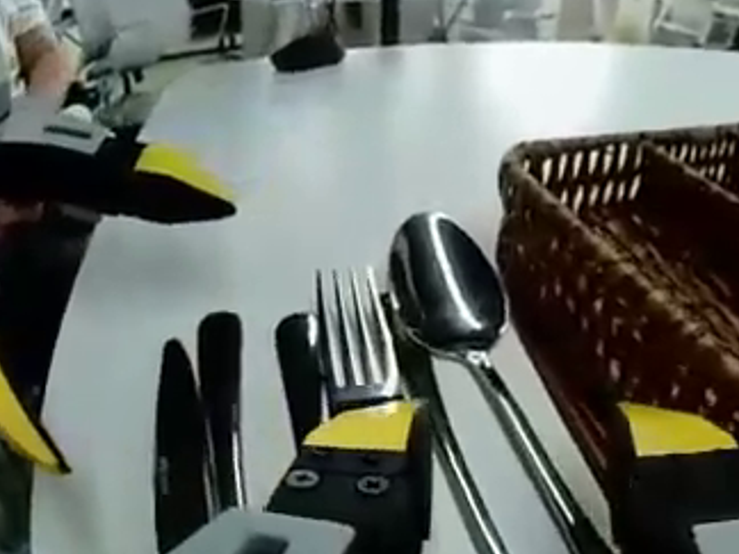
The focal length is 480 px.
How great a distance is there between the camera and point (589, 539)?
4.41 inches

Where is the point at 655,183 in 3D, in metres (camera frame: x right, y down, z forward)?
(0.137, -0.043, 0.201)

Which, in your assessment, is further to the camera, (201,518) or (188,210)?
(188,210)

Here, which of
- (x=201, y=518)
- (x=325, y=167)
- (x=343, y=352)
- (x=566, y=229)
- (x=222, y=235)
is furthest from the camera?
(x=325, y=167)

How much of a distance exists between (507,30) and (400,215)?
2655 mm

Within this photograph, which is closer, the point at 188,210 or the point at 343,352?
the point at 343,352

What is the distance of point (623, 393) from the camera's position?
0.13 metres

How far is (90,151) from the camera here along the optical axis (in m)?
0.18

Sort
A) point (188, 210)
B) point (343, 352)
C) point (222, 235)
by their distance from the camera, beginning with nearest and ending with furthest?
1. point (343, 352)
2. point (188, 210)
3. point (222, 235)

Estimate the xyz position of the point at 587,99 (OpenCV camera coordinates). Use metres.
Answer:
(0.213, -0.178, 0.424)

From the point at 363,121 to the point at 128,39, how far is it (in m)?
2.81

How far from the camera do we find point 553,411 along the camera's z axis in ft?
0.49

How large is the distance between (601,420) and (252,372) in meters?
0.12

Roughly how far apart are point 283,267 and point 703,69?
2.360ft

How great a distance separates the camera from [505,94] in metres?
0.44

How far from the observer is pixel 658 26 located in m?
2.39

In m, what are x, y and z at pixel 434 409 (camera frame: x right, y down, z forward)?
(0.020, 0.044, 0.157)

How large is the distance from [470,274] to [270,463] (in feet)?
0.34

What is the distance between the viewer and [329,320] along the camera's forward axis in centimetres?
19.1

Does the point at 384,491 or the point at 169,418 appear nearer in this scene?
the point at 384,491

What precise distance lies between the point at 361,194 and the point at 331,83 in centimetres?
25.7

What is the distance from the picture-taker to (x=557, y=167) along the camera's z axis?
19.9 centimetres

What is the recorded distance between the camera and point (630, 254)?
0.664 ft
